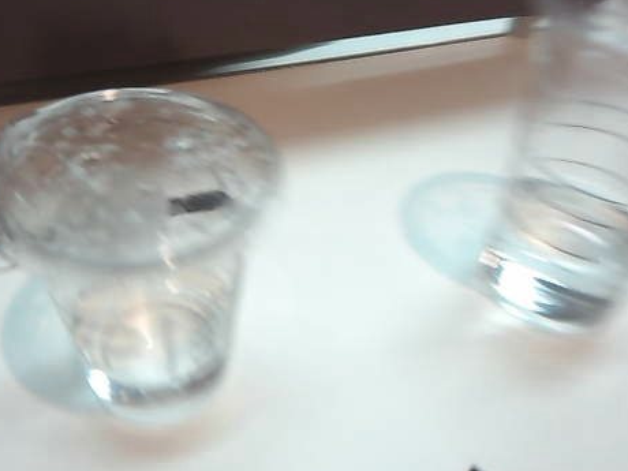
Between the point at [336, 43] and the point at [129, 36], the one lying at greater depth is the point at [336, 43].
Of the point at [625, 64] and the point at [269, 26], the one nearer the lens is the point at [625, 64].
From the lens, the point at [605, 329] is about 12.2 in away.
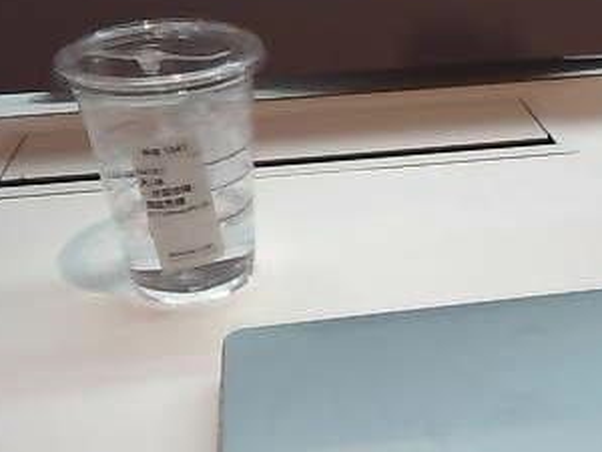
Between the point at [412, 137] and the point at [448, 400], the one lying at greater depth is the point at [412, 137].
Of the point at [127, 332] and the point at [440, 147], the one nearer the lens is the point at [127, 332].
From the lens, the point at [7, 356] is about 17.2 in away.
